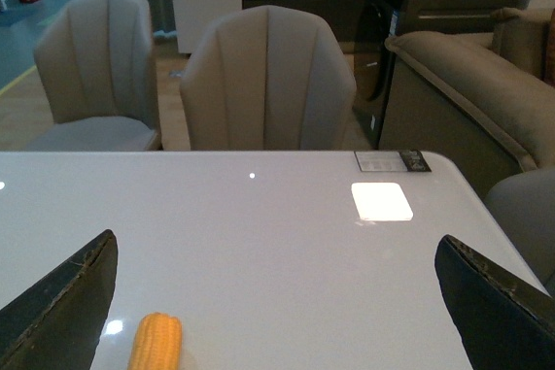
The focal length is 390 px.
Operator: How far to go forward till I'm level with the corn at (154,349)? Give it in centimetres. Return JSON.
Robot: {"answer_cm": 16.2}
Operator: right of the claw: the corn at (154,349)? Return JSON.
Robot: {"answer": false}
